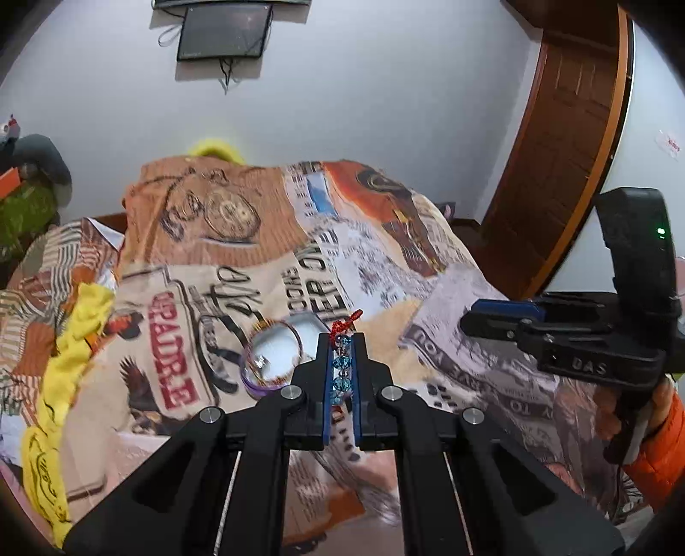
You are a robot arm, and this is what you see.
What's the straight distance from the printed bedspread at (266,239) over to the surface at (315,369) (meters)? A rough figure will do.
0.46 m

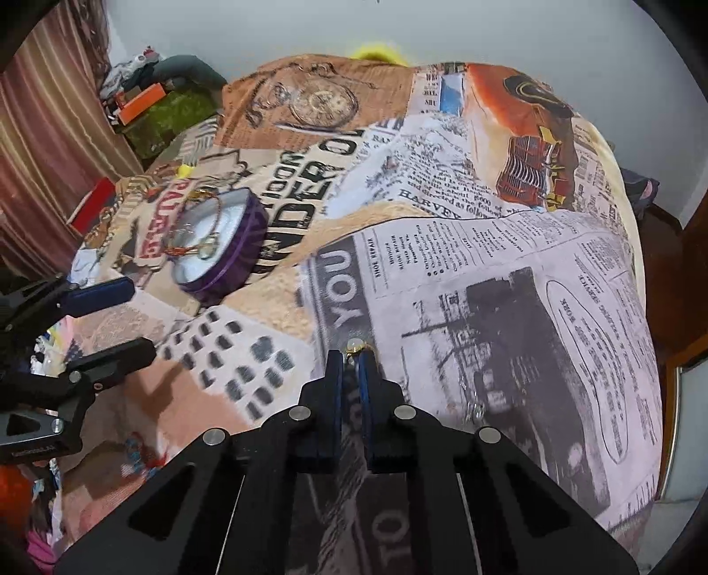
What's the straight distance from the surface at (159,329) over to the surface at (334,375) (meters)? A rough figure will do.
0.19 m

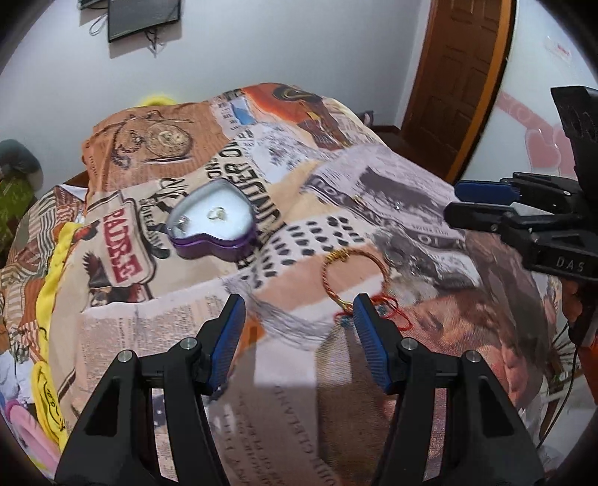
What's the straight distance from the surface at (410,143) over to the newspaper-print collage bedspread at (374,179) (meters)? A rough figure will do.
1.98 m

